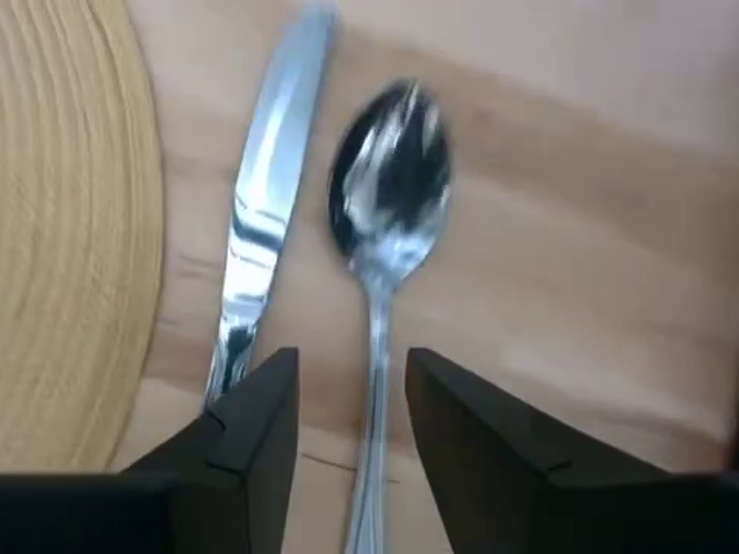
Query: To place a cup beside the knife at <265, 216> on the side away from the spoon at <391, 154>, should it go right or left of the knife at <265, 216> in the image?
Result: Left.
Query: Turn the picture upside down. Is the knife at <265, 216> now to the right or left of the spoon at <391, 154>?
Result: Right.
